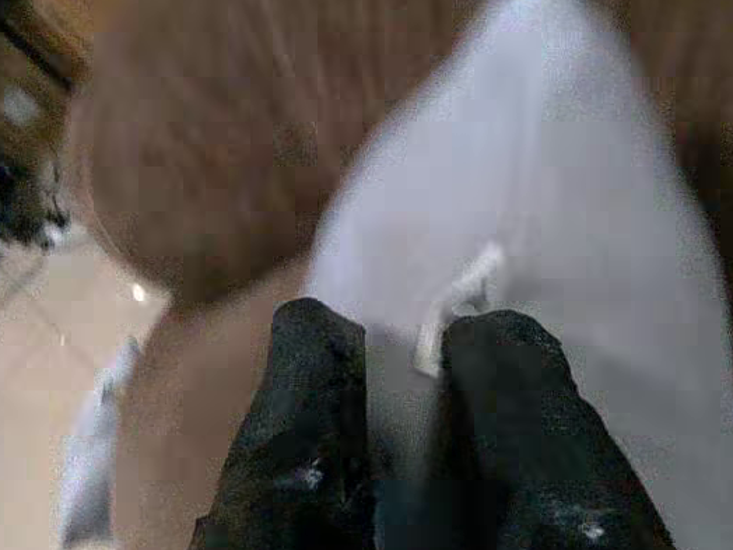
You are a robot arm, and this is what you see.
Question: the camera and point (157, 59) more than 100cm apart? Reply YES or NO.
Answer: NO

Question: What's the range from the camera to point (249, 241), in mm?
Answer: 635mm

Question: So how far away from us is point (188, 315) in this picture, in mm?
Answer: 701mm

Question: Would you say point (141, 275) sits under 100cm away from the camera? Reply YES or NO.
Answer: YES

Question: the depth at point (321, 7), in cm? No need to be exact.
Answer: 45cm

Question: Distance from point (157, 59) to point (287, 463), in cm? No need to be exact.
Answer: 54cm

